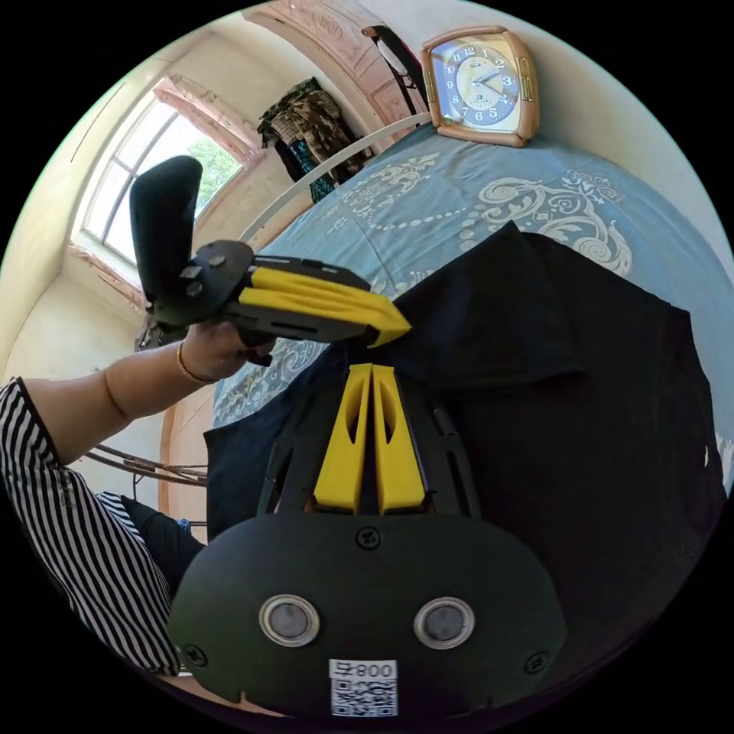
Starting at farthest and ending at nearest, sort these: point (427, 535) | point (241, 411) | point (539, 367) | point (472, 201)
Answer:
point (241, 411) > point (472, 201) > point (539, 367) > point (427, 535)

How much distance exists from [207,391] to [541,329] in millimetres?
2765

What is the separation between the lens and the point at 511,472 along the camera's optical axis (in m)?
0.122

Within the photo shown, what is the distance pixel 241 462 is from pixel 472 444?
306 millimetres

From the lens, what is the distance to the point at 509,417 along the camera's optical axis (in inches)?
5.39

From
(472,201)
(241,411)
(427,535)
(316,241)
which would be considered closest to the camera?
(427,535)

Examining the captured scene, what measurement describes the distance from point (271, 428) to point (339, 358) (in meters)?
0.135

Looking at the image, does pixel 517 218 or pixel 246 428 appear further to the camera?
pixel 246 428

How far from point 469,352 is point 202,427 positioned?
2.559m

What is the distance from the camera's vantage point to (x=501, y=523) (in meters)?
0.111

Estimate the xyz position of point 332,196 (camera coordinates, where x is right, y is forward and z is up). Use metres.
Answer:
(-0.115, 0.531, 0.547)

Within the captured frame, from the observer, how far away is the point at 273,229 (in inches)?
92.34

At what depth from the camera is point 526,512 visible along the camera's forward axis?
0.346 ft

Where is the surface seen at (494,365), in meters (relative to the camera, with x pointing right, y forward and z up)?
(0.098, 0.150, 0.005)

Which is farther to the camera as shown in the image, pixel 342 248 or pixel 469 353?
pixel 342 248

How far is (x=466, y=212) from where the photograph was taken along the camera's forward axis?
0.239 meters

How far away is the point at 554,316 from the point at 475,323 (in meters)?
0.071

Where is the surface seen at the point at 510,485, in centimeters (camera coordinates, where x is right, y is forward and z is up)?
(10.0, 11.9, -8.0)

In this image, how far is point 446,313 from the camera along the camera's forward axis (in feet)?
0.597

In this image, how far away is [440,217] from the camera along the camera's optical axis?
26.2 cm

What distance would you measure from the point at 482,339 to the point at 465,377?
35 mm

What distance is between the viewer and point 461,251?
8.70 inches

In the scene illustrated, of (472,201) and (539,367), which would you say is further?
(472,201)
